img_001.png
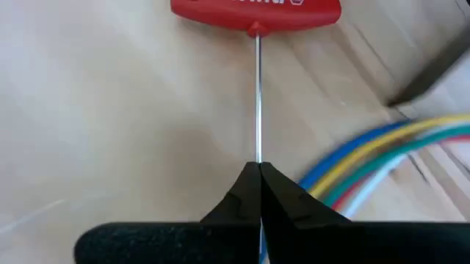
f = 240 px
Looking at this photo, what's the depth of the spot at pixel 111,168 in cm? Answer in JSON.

{"estimate_cm": 10.3}

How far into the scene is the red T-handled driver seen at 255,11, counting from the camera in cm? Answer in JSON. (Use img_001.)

{"estimate_cm": 9.8}

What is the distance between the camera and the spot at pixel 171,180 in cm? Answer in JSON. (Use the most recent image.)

{"estimate_cm": 10.8}

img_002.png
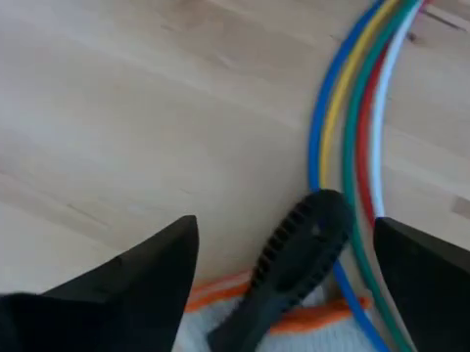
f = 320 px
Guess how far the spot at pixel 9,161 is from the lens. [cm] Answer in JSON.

{"estimate_cm": 15.9}

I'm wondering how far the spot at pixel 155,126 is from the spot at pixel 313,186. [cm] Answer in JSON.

{"estimate_cm": 8.1}

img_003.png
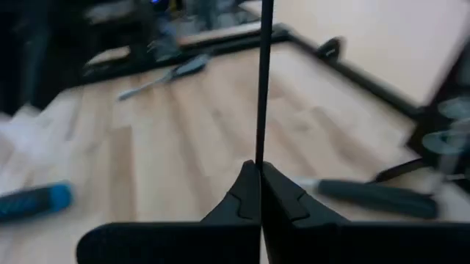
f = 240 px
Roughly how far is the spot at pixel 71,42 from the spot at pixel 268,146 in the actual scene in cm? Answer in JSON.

{"estimate_cm": 25.5}

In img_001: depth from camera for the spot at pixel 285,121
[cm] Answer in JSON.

{"estimate_cm": 11.9}

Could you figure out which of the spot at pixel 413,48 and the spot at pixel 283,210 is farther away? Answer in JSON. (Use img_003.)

{"estimate": "spot at pixel 413,48"}

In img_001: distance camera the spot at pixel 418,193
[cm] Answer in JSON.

{"estimate_cm": 13.1}

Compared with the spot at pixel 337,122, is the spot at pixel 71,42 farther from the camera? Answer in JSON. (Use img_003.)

{"estimate": false}

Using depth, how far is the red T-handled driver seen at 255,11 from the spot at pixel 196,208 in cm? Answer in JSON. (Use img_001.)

{"estimate_cm": 9.0}

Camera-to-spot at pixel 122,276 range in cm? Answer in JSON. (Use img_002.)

{"estimate_cm": 6.6}

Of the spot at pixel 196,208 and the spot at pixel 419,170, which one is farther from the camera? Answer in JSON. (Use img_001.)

{"estimate": "spot at pixel 419,170"}

